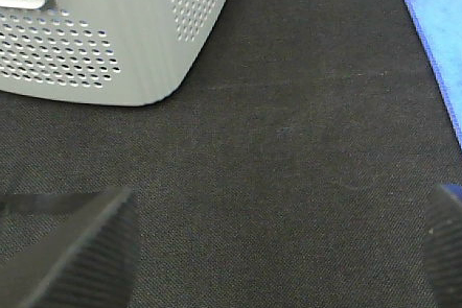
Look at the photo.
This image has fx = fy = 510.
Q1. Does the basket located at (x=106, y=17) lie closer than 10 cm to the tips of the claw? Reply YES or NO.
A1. NO

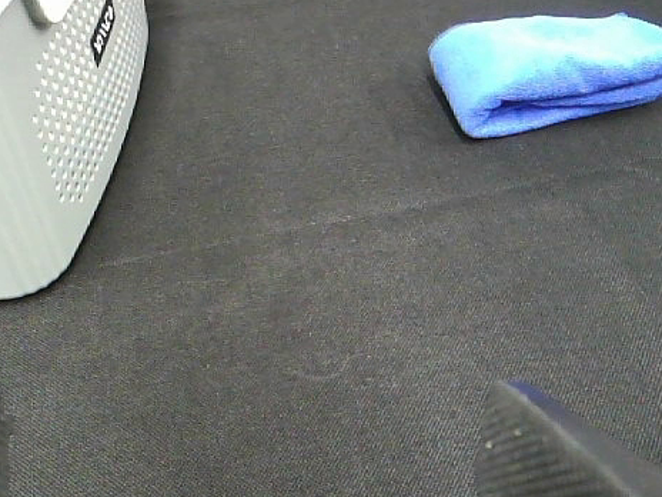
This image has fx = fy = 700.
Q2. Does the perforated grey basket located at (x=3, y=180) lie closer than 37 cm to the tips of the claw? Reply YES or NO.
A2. YES

